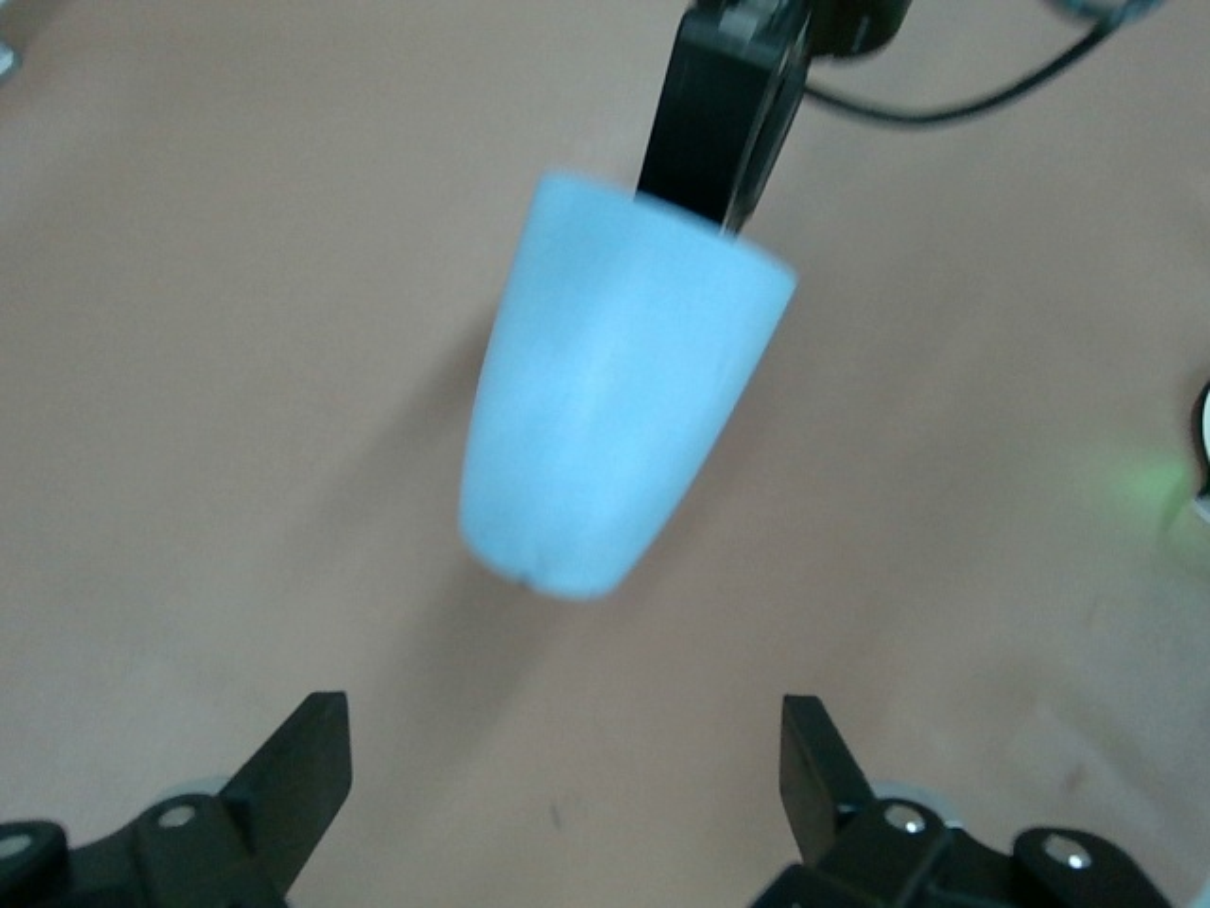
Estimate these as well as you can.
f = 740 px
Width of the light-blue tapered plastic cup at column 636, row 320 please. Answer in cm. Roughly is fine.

About 7 centimetres, judging by the image.

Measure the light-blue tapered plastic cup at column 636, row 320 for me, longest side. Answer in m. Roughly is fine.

About 0.11 metres.

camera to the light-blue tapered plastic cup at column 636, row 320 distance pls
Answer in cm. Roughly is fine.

The depth is 18 centimetres.

